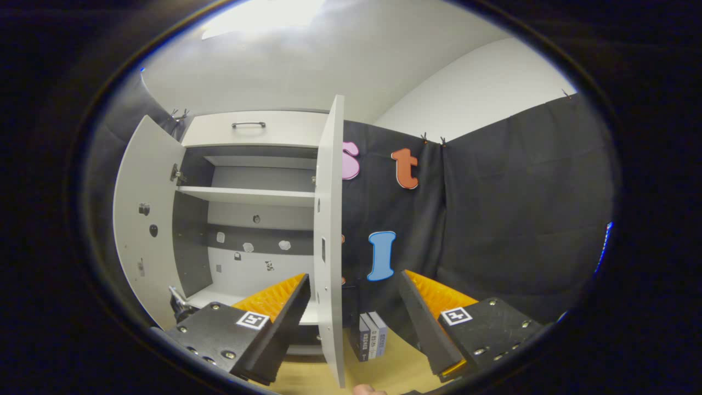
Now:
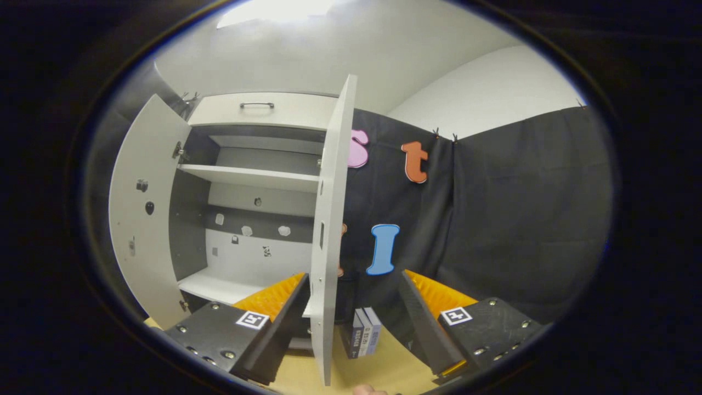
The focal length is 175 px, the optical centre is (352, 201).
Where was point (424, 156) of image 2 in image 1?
[414, 161]
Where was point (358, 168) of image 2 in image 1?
[352, 179]
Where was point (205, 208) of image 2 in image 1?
[205, 227]
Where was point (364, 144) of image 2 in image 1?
[355, 155]
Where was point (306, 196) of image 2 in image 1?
[303, 211]
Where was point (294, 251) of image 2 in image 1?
[296, 264]
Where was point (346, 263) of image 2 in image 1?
[348, 271]
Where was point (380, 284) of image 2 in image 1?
[381, 289]
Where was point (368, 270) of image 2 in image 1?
[369, 276]
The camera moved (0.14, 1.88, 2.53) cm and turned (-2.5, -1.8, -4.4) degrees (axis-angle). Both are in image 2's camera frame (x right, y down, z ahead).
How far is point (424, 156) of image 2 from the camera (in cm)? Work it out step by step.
In image 1: (414, 161)
Lens distortion: too large to triangulate
Depth by eye ≈ 90.6 cm
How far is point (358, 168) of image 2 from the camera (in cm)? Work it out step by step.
In image 1: (352, 179)
Lens distortion: small
Corrected for the turn = (352, 179) rotated by (2.5, 1.8, 4.4) degrees = (360, 171)
Parallax in y = 171 − 168 = 3 px, too small to triangulate
Depth by eye ≈ 79.3 cm
